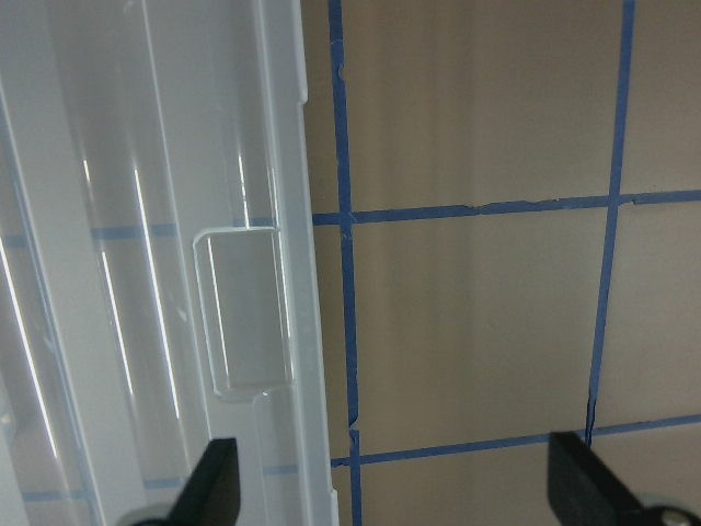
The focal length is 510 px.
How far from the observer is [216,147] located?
15.63 inches

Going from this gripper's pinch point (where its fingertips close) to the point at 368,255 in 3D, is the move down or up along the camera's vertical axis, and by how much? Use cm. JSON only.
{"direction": "up", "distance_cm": 6.4}

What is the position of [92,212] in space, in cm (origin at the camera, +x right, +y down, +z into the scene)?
(-20.4, -4.0, 39.9)

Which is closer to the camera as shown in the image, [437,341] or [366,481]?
[437,341]

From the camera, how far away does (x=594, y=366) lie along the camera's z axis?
0.498 meters

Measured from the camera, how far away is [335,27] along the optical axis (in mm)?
383

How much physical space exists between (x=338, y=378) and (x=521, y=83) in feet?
0.976

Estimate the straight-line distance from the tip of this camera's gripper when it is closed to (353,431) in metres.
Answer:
0.341

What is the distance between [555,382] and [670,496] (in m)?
0.219

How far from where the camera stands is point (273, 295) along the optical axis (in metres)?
0.437

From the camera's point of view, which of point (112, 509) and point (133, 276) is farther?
point (112, 509)

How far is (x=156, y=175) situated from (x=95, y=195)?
4.9 centimetres

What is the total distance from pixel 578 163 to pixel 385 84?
0.595ft

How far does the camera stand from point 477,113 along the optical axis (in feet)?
1.360

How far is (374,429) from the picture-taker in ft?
1.598

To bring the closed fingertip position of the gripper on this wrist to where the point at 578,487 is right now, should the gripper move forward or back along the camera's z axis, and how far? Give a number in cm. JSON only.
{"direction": "back", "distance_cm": 3.5}

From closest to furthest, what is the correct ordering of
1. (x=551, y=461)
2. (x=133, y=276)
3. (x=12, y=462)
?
1. (x=551, y=461)
2. (x=133, y=276)
3. (x=12, y=462)

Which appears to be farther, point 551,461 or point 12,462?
point 12,462

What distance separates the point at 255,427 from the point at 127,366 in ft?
0.414

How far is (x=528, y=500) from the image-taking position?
536mm

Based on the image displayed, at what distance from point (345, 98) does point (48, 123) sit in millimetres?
223

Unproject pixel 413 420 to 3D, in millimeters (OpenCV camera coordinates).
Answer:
(58, 151, 490)

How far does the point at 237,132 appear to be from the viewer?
396 mm

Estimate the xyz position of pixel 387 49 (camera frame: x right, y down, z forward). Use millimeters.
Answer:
(26, -164, 392)

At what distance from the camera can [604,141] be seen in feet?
1.426

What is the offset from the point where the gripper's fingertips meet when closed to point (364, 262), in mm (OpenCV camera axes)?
(-2, -58, 278)

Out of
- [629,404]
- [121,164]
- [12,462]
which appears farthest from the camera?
[629,404]
